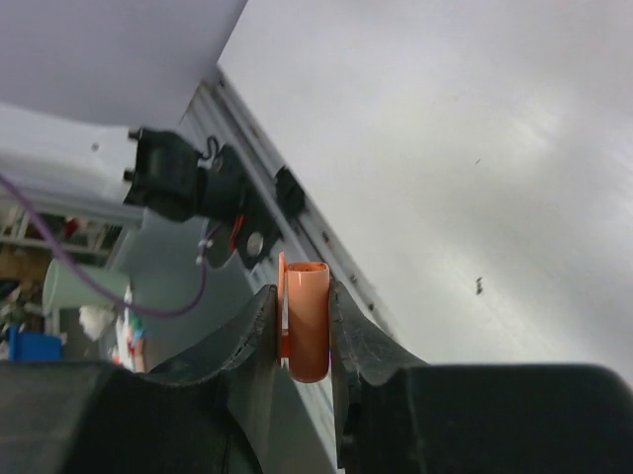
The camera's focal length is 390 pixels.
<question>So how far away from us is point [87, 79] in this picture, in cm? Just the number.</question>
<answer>60.1</answer>
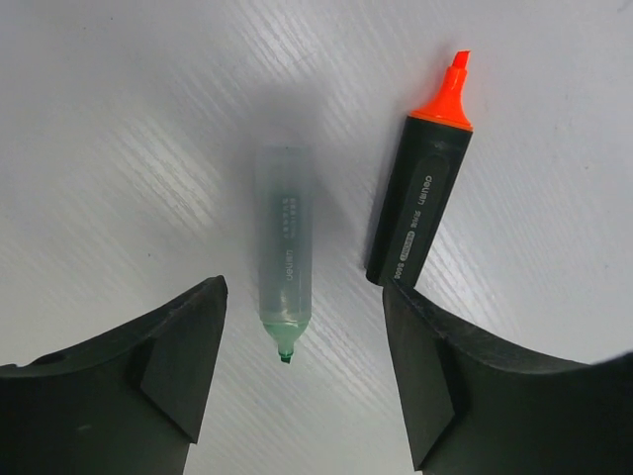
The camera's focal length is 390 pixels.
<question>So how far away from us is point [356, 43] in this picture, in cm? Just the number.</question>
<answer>14.9</answer>
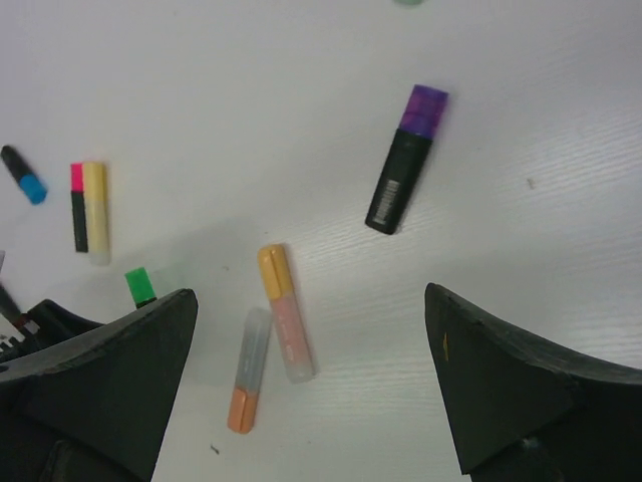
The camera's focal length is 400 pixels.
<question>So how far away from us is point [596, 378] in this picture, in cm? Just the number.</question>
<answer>6.2</answer>
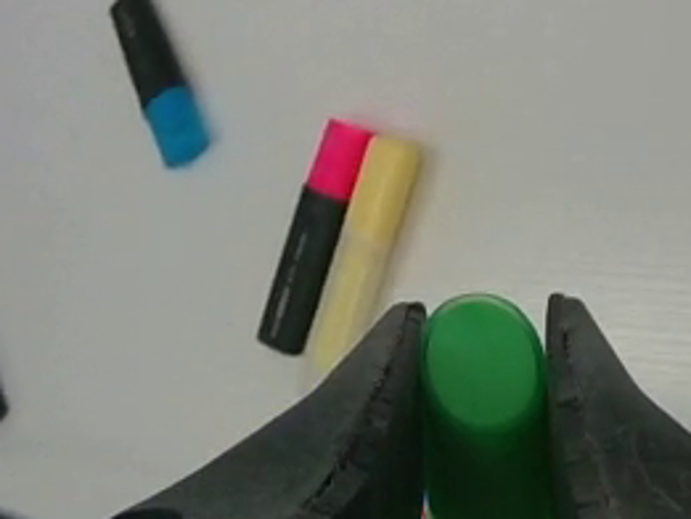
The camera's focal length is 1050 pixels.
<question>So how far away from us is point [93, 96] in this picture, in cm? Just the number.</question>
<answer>58.7</answer>
